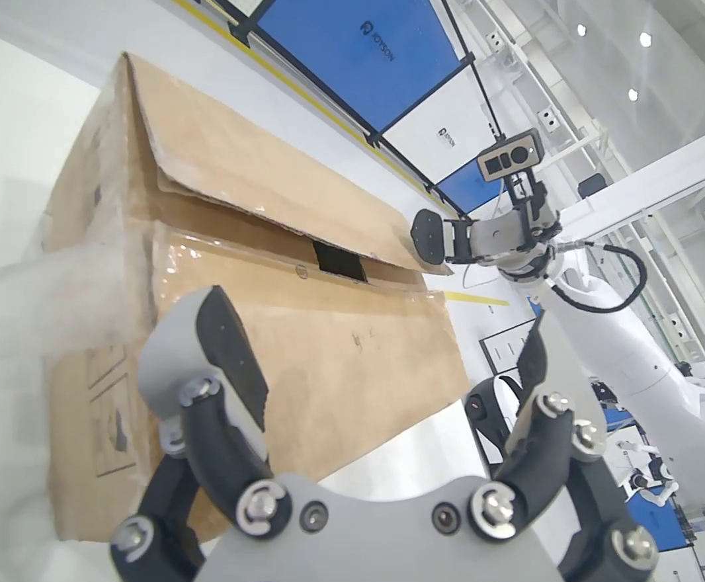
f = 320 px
[request] Could you estimate how far the spot at pixel (418, 108) is from the camera?
[reply] Close to 2.81 m.
[request] What's the depth of the spot at pixel (393, 315) in this frame?
[reply] Depth: 0.28 m.
[request] What's the depth to the spot at pixel (634, 3)?
[reply] Approximately 4.99 m.
